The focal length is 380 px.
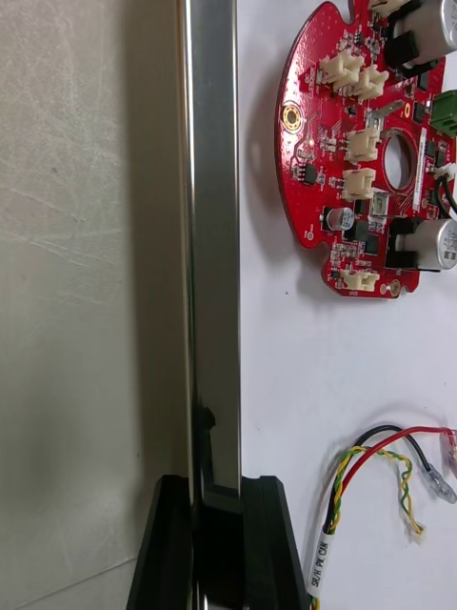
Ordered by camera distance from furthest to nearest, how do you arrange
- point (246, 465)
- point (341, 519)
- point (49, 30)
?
point (341, 519) > point (246, 465) > point (49, 30)

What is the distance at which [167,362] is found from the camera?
107 millimetres

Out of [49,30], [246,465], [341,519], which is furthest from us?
[341,519]

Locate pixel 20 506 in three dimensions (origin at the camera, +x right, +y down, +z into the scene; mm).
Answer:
(-50, 51, 94)

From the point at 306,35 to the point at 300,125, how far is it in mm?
22

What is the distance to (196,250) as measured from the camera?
0.081 metres

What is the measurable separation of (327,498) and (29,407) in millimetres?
106

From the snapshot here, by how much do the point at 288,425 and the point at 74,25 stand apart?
0.415 feet

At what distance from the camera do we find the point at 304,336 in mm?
125

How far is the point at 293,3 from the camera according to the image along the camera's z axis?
0.110m

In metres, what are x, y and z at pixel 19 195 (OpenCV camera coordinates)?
(-0.047, -0.025, 0.087)

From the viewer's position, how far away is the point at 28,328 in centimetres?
9.0

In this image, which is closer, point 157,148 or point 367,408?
point 157,148

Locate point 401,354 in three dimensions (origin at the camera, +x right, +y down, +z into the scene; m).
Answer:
(0.071, 0.019, 0.147)

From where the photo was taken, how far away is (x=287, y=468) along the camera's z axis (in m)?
0.126

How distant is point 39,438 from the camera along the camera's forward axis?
0.094 metres

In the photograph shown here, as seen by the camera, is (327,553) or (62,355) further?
(327,553)

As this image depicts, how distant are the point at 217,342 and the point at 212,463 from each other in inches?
1.13

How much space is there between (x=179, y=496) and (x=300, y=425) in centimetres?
5.2

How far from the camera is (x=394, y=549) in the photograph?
15.8 centimetres

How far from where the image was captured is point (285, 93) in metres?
0.095

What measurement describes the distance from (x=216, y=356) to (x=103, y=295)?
0.114 ft

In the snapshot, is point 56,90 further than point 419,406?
No
